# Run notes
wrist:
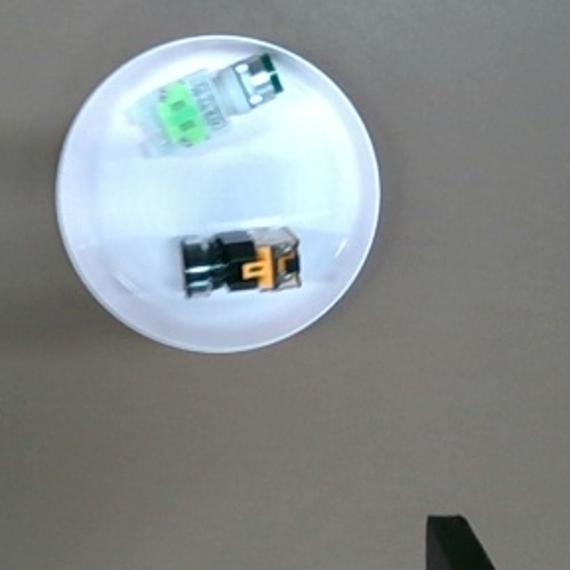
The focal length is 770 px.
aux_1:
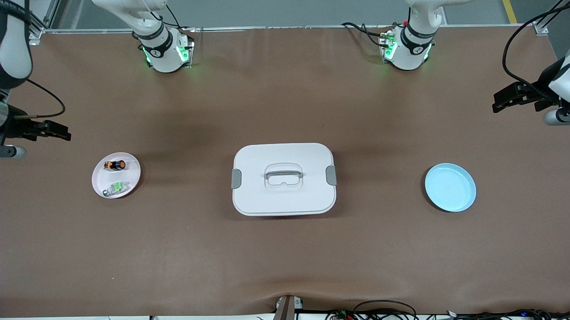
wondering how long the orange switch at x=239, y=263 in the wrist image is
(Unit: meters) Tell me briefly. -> Roughly 0.07 m.
